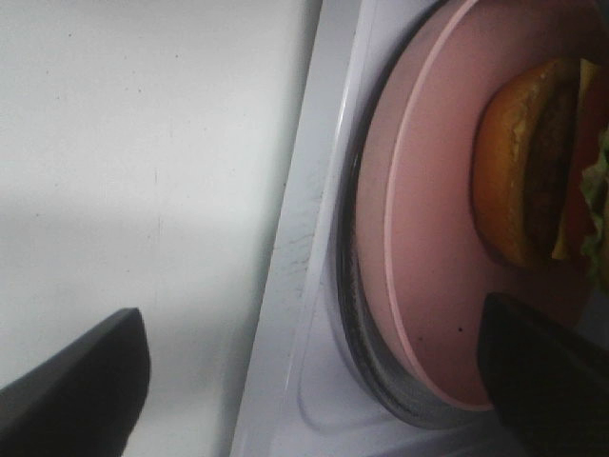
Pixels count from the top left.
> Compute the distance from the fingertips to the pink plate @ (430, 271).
about 14.2 cm
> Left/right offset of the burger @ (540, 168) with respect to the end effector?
11.4 cm right
